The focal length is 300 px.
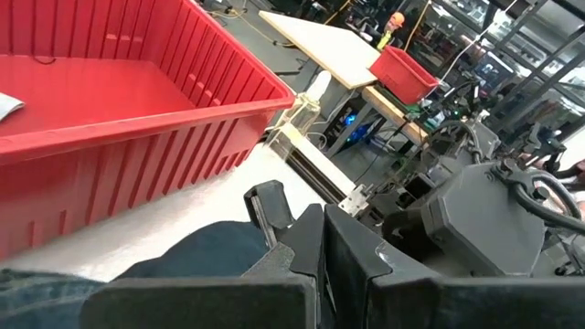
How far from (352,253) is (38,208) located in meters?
0.38

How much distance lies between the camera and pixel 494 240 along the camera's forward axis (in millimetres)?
181

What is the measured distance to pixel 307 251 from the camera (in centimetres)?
6.9

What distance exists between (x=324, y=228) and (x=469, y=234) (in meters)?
0.14

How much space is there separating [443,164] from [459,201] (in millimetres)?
101

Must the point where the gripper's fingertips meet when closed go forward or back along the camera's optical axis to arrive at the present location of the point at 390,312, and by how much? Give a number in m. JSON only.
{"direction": "back", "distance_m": 0.061}

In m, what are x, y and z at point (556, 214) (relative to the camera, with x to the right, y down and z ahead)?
(0.158, 0.028, 0.177)

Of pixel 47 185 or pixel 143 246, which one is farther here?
pixel 143 246

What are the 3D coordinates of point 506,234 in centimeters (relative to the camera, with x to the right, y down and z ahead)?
(13.1, 4.1, 18.2)

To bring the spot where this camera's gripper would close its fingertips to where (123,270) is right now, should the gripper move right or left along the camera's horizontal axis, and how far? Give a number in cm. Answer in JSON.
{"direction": "left", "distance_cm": 25.5}

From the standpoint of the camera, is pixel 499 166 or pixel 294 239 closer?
pixel 294 239

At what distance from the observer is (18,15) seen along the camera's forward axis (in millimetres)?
509

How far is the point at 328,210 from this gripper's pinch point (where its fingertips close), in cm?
1.2

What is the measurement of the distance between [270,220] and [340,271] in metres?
0.15

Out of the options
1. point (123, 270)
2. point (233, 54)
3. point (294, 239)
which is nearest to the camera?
point (294, 239)

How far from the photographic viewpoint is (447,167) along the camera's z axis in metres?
0.27

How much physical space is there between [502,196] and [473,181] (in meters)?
0.02

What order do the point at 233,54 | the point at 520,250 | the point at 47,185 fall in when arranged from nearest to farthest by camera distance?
the point at 520,250 → the point at 47,185 → the point at 233,54

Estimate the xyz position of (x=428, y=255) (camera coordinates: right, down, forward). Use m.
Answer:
(0.100, 0.066, 0.221)

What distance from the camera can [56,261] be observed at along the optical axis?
0.38m

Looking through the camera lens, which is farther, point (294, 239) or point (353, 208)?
point (353, 208)

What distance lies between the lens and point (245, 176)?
708mm

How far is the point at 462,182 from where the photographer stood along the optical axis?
0.19m

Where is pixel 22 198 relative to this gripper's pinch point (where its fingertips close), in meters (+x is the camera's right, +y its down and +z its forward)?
(-0.274, 0.011, 0.174)

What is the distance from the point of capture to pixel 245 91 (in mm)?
592

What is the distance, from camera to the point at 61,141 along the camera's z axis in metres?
0.25

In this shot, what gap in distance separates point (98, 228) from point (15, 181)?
20.4 cm
